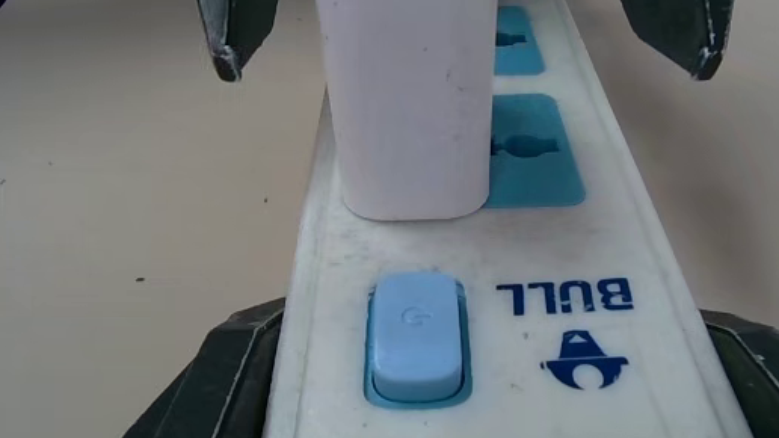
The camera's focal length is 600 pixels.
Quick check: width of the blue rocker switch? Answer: 11 millimeters
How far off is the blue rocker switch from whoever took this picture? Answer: 71 millimeters
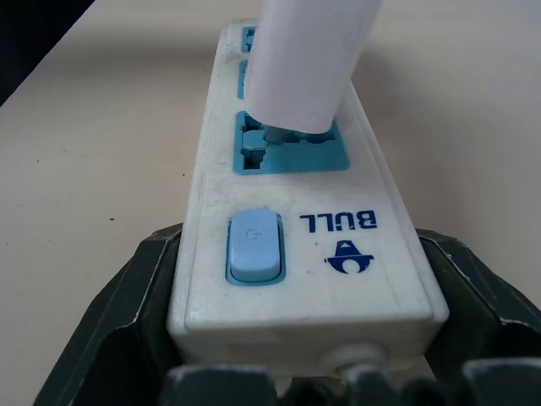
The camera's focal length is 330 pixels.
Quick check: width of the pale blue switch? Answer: 10 millimeters
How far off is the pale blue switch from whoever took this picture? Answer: 69 millimeters
